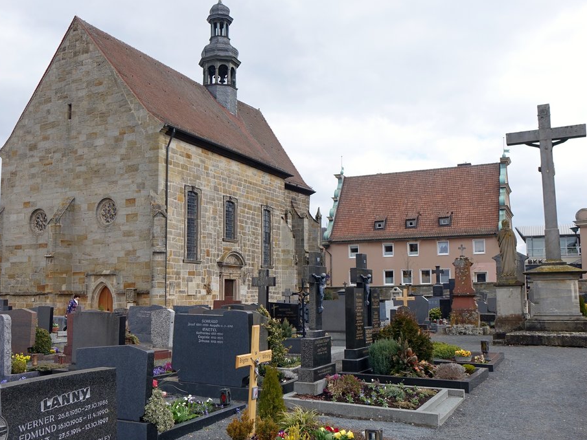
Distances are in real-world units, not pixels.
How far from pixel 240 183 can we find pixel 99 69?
26.4ft

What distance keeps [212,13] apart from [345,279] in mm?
20080

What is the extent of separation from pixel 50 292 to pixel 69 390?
60.0ft

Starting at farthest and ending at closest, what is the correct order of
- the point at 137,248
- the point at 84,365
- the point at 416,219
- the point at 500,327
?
the point at 416,219 > the point at 137,248 > the point at 500,327 > the point at 84,365

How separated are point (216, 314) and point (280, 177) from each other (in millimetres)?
20660

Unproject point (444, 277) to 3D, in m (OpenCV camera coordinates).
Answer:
(10.20, 3.89, 36.97)

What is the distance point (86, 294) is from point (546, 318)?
53.0ft

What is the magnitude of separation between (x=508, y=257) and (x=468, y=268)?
3.31m

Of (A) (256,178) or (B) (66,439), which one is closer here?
(B) (66,439)

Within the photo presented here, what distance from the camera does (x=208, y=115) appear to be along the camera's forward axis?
87.8 feet

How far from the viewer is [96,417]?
15.2ft

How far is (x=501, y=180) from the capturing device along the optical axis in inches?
1500

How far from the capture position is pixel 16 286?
2205 cm

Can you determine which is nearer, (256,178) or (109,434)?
(109,434)

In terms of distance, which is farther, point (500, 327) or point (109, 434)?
point (500, 327)

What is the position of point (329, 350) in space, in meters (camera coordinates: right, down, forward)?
(0.66, 2.40, 9.89)

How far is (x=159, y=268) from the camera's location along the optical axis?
19.7 m

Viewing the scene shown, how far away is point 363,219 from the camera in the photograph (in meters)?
41.3

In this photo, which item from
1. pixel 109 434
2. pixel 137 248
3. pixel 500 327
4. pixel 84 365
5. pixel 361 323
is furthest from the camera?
pixel 137 248

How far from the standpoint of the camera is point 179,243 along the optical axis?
2093 centimetres

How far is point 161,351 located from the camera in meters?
12.7

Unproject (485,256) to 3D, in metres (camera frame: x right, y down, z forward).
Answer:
(12.61, 2.43, 36.18)

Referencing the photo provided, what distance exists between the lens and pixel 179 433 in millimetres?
6704
